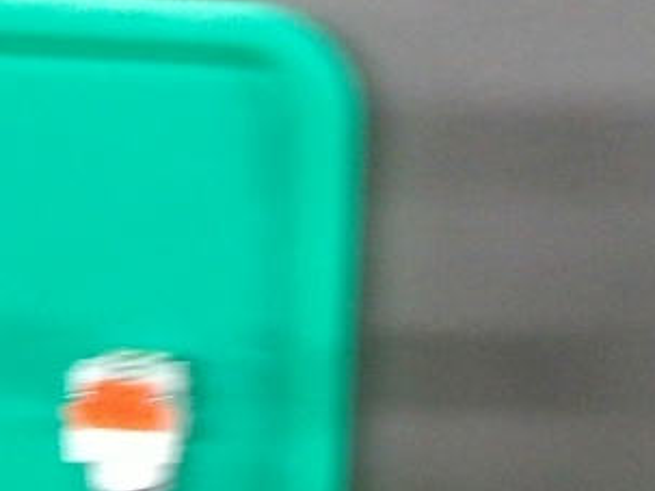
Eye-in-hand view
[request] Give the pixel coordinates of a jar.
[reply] The camera can't see the jar from here.
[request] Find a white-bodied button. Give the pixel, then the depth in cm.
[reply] (x=126, y=431), 32 centimetres
